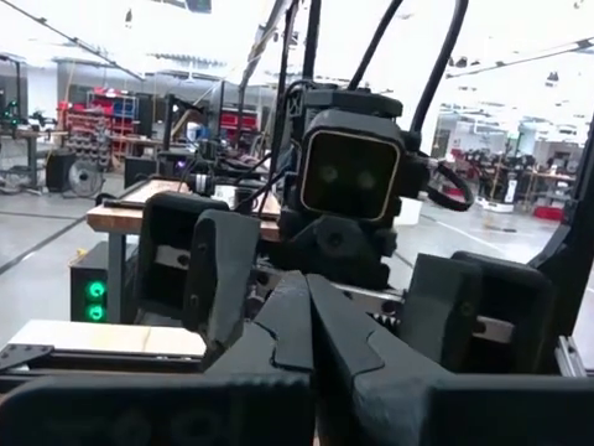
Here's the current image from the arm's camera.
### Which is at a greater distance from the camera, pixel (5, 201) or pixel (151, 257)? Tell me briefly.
Probably pixel (5, 201).

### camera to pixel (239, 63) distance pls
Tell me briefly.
Estimated at 17.2 feet.

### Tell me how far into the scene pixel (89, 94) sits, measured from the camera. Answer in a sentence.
It's 16.9 feet away.

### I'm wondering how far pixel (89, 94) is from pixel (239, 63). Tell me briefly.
6.7 feet

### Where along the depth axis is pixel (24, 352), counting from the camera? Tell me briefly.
Approximately 1.7 feet.

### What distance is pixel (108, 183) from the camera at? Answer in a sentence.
I'd say 17.4 feet.

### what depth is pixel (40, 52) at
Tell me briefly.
Roughly 16.7 feet from the viewpoint.

